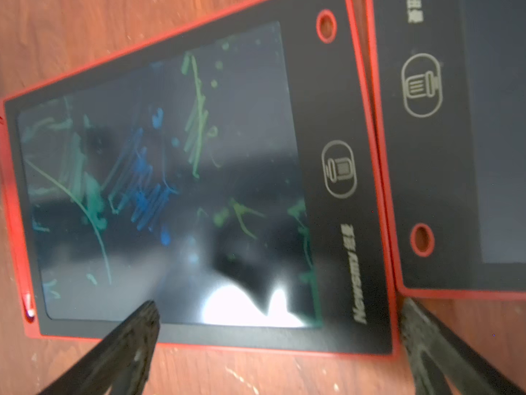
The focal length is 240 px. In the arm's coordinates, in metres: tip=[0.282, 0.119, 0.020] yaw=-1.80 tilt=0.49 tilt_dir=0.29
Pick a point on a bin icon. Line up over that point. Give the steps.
Bin icon: at (338, 168)
Spot straight below the gripper: (290, 304)
Error right in the picture ≈ 0.019 m
Error up in the picture ≈ 0.055 m
Picture right, in the arm's axes = (cos(yaw), sin(yaw)) = (cos(-1.80), sin(-1.80)) = (-0.227, -0.974)
Picture up, in the arm's axes = (-sin(yaw), cos(yaw)) = (0.974, -0.227)
Move = error right × picture right + error up × picture up = 0.019 × (-0.227, -0.974) + 0.055 × (0.974, -0.227) = (0.049, -0.031) m
Target = tip + move = (0.282, 0.119) + (0.049, -0.031) = (0.331, 0.088) m
Distance to move = √(0.049² + (-0.031)²) = 0.058 m
Already lined up (within 0.02 m)? 0.058 ≥ 0.02, so no
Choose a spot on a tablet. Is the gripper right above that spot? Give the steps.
Tablet: at (343, 75)
Spot straight below the gripper: (290, 304)
Error right in the picture ≈ 0.021 m
Error up in the picture ≈ 0.087 m
Picture right, in the arm's axes = (cos(yaw), sin(yaw)) = (cos(-1.80), sin(-1.80)) = (-0.227, -0.974)
Picture up, in the arm's axes = (-sin(yaw), cos(yaw)) = (0.974, -0.227)
Move = error right × picture right + error up × picture up = 0.021 × (-0.227, -0.974) + 0.087 × (0.974, -0.227) = (0.080, -0.040) m
Target = tip + move = (0.282, 0.119) + (0.080, -0.040) = (0.362, 0.079) m
Distance to move = √(0.080² + (-0.040)²) = 0.089 m
Lined up (within 0.02 m)? 0.089 ≥ 0.02, so no
